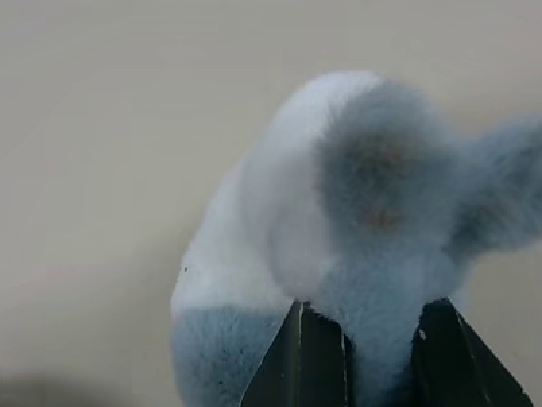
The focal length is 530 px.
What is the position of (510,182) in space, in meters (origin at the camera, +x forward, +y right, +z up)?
(0.070, 0.032, 0.003)

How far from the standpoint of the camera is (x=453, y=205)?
7.3 centimetres

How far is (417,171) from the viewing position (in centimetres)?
7.2

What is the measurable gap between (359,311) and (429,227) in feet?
0.051

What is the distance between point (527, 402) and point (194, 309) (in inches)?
2.31

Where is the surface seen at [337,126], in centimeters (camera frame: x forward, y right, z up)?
(7.0, 0.9, 1.0)

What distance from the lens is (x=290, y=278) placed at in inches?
3.15

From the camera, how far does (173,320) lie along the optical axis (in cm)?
10.5

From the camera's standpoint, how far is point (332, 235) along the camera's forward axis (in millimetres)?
75

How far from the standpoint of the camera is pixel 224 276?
9.3cm

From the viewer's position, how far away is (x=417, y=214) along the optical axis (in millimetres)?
73

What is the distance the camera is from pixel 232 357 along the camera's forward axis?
3.45 inches

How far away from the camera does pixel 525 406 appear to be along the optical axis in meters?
0.062

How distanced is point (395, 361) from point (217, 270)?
0.039 metres

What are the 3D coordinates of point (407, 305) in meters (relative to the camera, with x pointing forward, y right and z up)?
(0.070, 0.018, -0.014)
